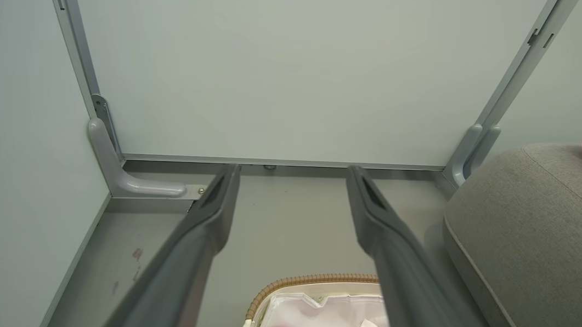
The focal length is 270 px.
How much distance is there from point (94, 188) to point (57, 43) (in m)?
0.254

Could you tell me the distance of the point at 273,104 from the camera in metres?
0.617

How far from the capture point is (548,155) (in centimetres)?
45.0

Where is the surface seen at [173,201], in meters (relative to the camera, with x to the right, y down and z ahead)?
(-0.287, 0.094, 0.645)

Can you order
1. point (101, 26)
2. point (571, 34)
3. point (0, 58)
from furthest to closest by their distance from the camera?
point (571, 34) > point (101, 26) > point (0, 58)

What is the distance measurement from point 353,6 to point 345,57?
99 millimetres

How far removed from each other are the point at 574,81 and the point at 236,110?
90.4 cm

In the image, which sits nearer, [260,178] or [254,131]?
[254,131]

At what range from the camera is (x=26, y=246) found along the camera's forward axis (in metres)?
0.319

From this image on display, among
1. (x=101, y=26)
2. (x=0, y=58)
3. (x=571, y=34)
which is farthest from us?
(x=571, y=34)

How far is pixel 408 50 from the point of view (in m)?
0.582

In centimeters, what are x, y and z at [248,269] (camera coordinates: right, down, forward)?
(-8.7, 22.1, 55.4)

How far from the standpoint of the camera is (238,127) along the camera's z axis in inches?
25.26

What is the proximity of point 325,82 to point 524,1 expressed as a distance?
46.2 centimetres

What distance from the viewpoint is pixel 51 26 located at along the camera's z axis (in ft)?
1.101

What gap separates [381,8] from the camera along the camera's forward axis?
51.9cm

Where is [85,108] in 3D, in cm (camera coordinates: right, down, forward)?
(-35.0, -9.4, 43.3)

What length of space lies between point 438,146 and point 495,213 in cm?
33.8

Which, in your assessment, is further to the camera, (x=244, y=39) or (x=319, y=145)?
(x=319, y=145)

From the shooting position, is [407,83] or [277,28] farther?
[407,83]

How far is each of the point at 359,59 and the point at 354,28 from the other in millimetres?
69

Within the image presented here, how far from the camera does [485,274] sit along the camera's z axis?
0.485m

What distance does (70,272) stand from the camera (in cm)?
41.4
